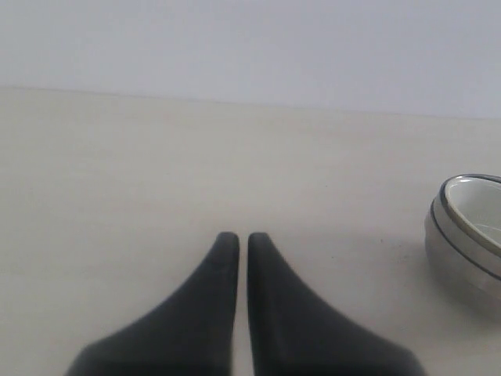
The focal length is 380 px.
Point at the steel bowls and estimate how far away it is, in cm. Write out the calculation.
Pixel: (462, 258)
Opposite edges: (463, 175), (463, 291)
Apparent span = 291 − 175 = 116 px
True span ≈ 10.1 cm
Depth = focal length × true span ÷ apparent span = 380 × 10.1 ÷ 116 = 33.1 cm
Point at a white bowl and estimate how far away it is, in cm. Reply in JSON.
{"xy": [481, 211], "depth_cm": 36.4}
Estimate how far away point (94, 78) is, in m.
0.674
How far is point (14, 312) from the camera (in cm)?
30.9
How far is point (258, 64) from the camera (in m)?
0.657
